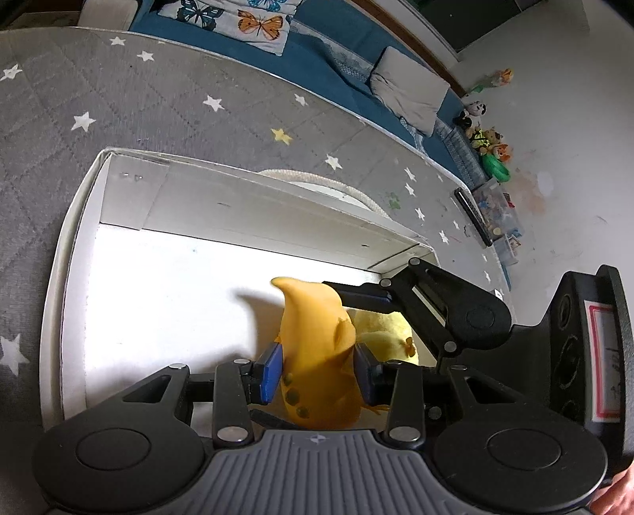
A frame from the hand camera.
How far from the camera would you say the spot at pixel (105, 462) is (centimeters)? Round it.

roughly 4 centimeters

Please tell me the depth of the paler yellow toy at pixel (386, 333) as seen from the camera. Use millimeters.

roughly 214 millimeters

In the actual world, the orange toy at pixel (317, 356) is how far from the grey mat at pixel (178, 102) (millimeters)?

roughly 262 millimeters

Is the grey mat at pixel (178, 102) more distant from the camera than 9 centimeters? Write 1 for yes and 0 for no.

1

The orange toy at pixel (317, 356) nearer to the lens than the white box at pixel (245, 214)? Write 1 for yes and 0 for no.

1

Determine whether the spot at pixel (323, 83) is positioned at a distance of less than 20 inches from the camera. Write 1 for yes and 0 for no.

0

